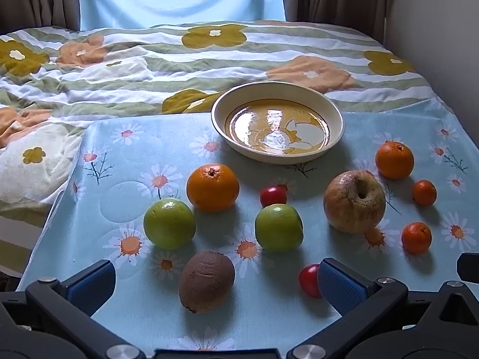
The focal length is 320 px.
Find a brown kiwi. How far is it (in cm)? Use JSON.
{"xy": [208, 276], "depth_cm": 28.7}
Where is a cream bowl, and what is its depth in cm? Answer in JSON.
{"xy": [238, 96], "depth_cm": 51.6}
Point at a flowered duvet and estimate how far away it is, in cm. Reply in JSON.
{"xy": [15, 100], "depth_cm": 96.4}
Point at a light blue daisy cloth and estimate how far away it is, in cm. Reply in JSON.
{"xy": [132, 161], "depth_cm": 45.5}
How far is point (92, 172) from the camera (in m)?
0.45
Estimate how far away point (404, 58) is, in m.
1.23
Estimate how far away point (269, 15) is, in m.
1.58
